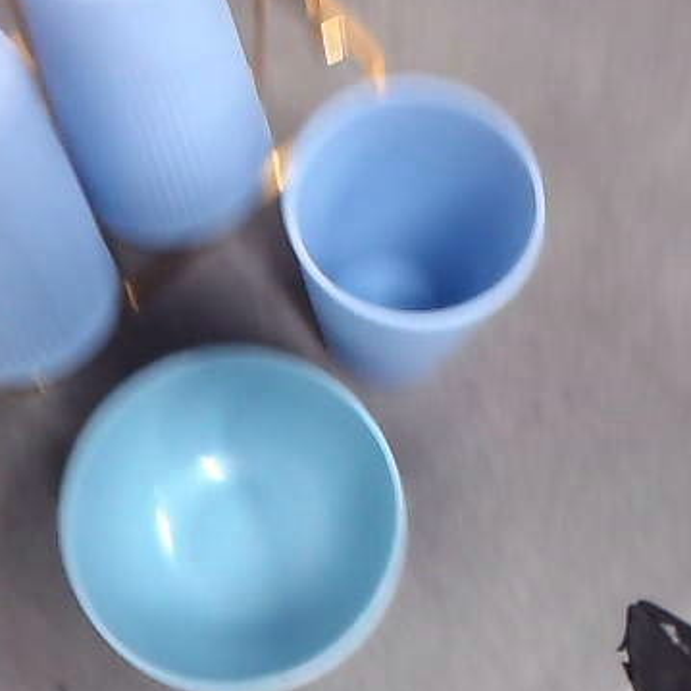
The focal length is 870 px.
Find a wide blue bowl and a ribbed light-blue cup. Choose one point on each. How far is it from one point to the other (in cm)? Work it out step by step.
Wide blue bowl: pixel (235, 524), depth ≈ 35.8 cm
Ribbed light-blue cup: pixel (149, 81), depth ≈ 28.3 cm
Offset in the image plane ≈ 15.3 cm
Depth offset = 35.8 - 28.3 = 7.5 cm
Distance = sqrt(offset in the image plane^2 + depth offset^2) = sqrt(15.3^2 + 7.5^2) = 17.0 cm
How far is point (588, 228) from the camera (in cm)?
40.8
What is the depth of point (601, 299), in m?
0.40
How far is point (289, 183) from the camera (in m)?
0.28
